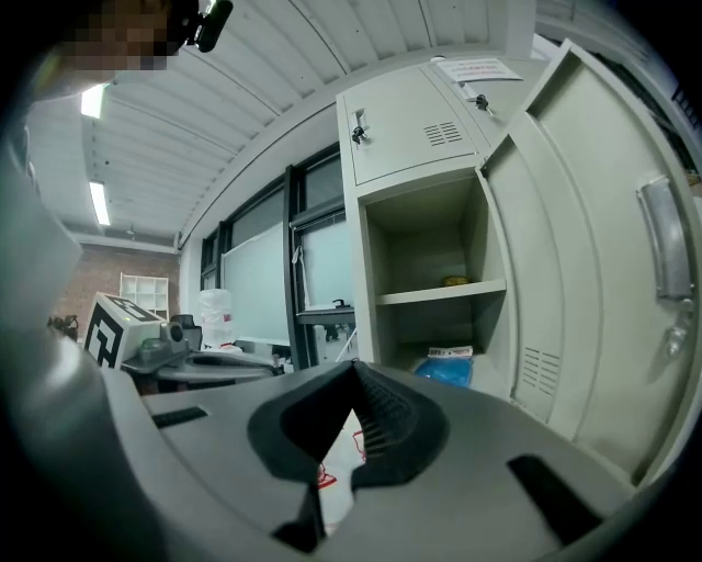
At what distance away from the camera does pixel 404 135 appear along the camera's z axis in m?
0.29

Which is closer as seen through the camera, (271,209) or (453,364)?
(453,364)

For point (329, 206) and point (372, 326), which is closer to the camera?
point (372, 326)

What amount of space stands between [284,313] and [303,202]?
1126 mm

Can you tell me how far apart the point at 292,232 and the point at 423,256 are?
1191 millimetres

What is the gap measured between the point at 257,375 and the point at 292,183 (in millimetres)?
1852

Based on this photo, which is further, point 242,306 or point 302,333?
point 242,306

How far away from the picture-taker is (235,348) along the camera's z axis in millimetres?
1094

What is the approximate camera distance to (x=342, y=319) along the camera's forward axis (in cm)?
114.4

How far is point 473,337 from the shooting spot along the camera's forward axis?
54.7 centimetres

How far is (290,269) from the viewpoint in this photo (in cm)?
136.8

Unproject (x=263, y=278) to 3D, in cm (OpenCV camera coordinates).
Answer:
(-97.0, -2.7, 166.4)

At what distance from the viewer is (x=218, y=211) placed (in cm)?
211.0

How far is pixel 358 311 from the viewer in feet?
1.04

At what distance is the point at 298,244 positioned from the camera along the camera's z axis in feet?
4.70

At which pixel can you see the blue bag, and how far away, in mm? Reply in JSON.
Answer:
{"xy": [449, 368], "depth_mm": 349}

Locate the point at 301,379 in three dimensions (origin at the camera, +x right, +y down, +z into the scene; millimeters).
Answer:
(-28, 52, 78)

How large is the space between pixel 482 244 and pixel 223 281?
3.01 metres
